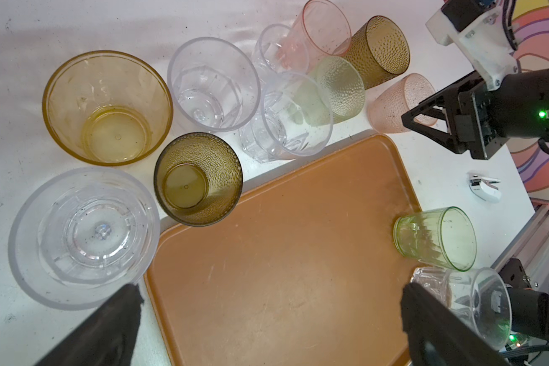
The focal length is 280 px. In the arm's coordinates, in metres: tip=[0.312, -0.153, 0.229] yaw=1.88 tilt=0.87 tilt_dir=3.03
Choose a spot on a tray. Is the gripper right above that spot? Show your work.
Tray: at (275, 288)
Spot straight below the gripper: (173, 261)
Offset right in the image ≈ 0.112 m
Offset up in the image ≈ -0.031 m
Image right, in the arm's axes = (cos(yaw), sin(yaw)) = (cos(1.88), sin(1.88)) = (-0.304, 0.953)
Image up, in the arm's axes = (-sin(yaw), cos(yaw)) = (-0.953, -0.304)
Move = offset right × image right + offset up × image up = 0.112 × (-0.304, 0.953) + (-0.031) × (-0.953, -0.304) = (-0.005, 0.116) m
New position = tip + move = (0.312, -0.153) + (-0.005, 0.116) = (0.307, -0.037) m
Distance to move = √((-0.005)² + 0.116²) = 0.116 m
Lined up (within 0.02 m)? 0.116 ≥ 0.02, so no
